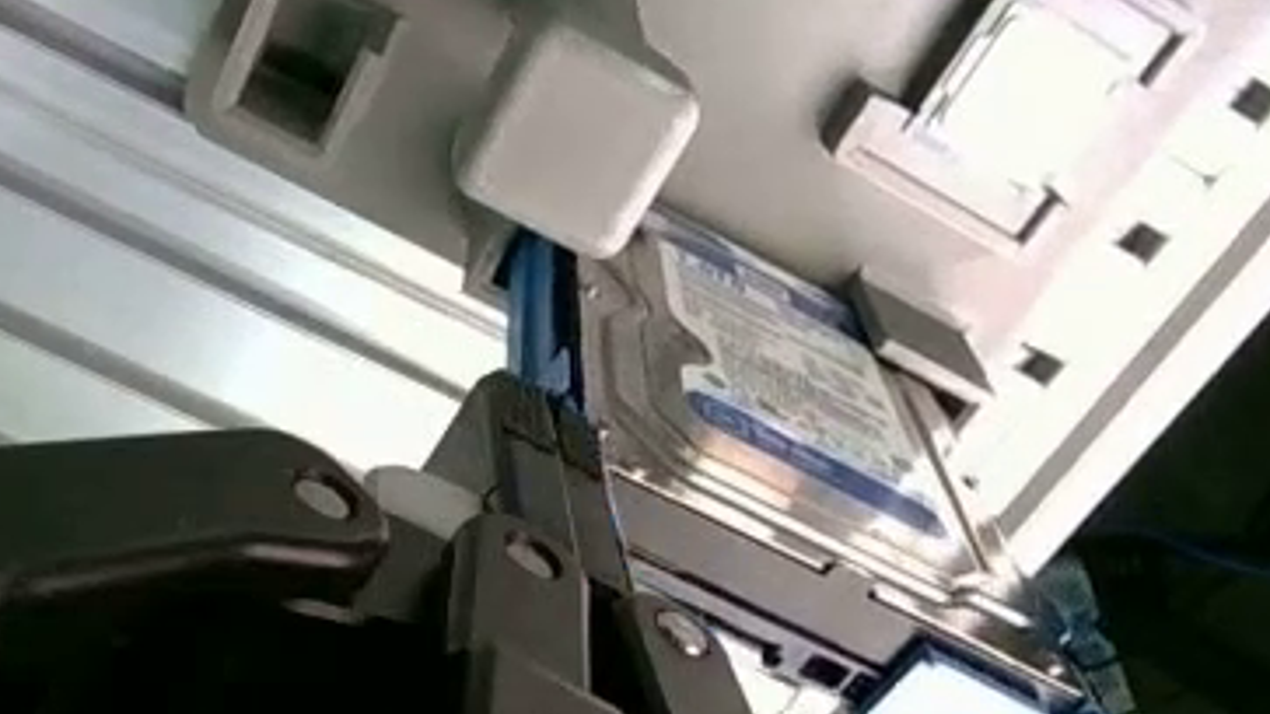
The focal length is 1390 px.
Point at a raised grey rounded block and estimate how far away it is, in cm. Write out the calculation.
Pixel: (579, 124)
Opposite edges: (506, 44), (696, 125)
Span in the image = √((696 − 506)² + (125 − 44)²) = 207 px
Actual span ≈ 3.0 cm
Depth = focal length × actual span / span in the image = 1390 × 3.0 / 207 = 20.1 cm
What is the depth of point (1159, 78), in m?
0.313
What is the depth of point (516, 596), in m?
0.118
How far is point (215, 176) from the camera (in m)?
0.359
